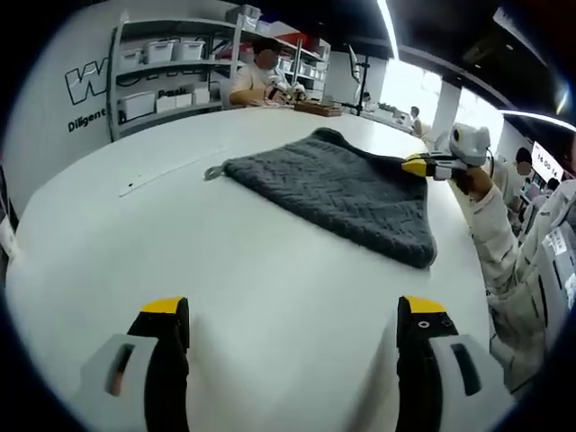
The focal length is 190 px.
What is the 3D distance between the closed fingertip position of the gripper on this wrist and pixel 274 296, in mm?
25

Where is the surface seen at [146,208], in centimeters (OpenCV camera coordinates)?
(-20.2, -1.0, 20.7)

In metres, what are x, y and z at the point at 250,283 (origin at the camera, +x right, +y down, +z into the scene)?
(-0.034, 0.056, 0.148)

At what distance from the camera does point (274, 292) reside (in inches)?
5.67

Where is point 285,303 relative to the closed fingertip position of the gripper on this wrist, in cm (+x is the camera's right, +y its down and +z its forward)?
(-0.2, 1.8, 1.3)

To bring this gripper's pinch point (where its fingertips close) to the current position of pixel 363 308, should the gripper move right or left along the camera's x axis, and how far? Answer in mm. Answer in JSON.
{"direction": "right", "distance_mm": 63}

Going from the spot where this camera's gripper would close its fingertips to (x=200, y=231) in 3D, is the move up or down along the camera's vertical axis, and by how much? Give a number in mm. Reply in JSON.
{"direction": "up", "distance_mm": 33}

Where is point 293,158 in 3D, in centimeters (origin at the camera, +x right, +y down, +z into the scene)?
(0.4, -10.9, 35.5)

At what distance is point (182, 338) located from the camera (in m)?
0.07

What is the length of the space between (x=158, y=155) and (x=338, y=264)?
0.45 meters

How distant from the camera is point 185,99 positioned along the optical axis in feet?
5.77

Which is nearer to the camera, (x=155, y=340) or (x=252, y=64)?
(x=155, y=340)

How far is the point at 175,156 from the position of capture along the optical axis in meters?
0.35

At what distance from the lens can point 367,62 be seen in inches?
57.23

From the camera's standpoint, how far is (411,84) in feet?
12.05

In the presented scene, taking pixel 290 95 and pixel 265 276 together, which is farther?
pixel 290 95

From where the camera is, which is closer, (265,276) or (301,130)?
(265,276)

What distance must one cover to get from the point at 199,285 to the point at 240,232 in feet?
0.24

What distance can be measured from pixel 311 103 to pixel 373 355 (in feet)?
4.50

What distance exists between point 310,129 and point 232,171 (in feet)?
1.60

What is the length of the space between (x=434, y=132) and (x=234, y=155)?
238.83 inches

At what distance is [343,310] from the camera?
137mm

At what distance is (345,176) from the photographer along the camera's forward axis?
0.32m

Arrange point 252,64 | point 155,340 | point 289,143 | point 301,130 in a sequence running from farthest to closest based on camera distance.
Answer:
point 252,64
point 301,130
point 289,143
point 155,340

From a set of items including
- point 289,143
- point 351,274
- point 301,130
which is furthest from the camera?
point 301,130

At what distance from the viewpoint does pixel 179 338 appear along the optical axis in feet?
0.21

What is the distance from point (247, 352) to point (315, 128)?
2.459ft
